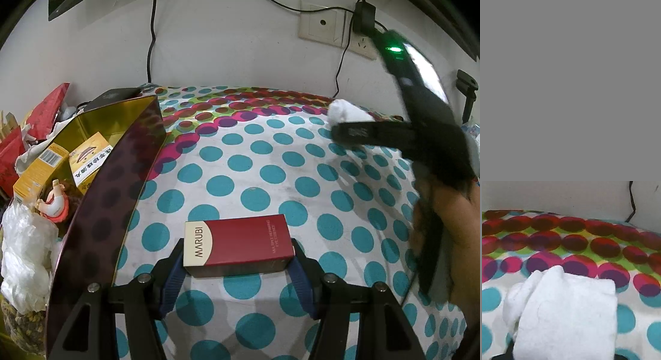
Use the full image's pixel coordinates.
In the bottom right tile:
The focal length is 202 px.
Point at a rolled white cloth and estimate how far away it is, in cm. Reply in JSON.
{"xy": [566, 321], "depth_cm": 9.4}
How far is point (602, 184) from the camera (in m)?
0.191
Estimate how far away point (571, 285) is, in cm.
10.8
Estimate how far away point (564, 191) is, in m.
0.208
